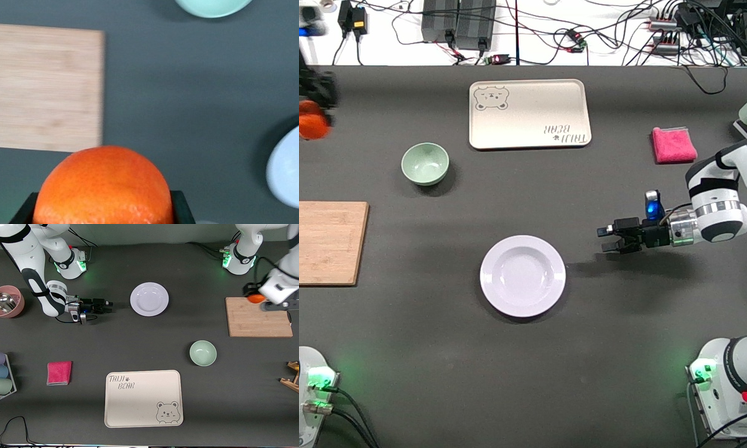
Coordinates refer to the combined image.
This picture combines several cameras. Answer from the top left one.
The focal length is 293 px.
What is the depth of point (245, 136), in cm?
56.7
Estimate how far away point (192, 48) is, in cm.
50.1
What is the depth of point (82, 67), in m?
0.508
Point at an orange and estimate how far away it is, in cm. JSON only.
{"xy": [103, 212], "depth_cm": 11.4}
